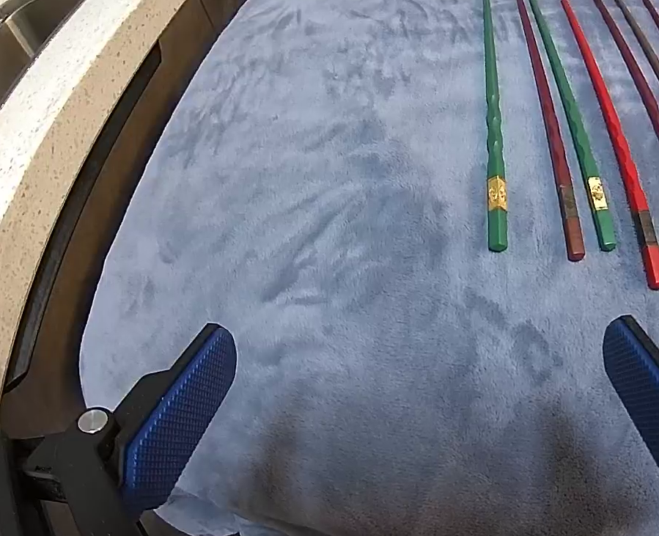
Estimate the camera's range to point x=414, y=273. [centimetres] approximately 20.8 centimetres
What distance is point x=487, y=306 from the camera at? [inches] approximately 7.5 inches
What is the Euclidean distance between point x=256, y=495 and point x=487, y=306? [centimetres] approximately 13.7 centimetres
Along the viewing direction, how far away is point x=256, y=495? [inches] approximately 7.4 inches
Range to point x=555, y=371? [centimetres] approximately 16.8 centimetres
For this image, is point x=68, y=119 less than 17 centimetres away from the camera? no
